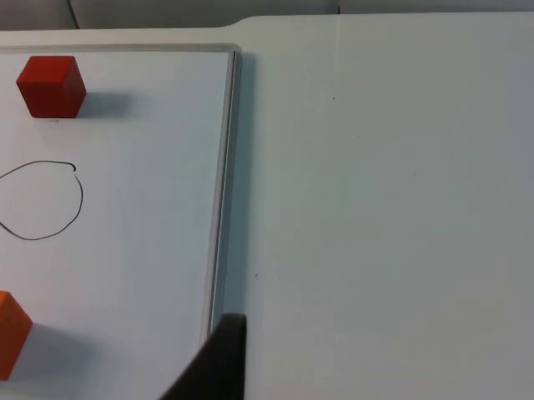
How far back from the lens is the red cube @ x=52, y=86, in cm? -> 54.2 cm.
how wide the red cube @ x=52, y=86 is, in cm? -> 7.1 cm.
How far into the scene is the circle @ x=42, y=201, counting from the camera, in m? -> 0.498 m.
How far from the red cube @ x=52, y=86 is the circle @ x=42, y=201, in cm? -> 13.1 cm.
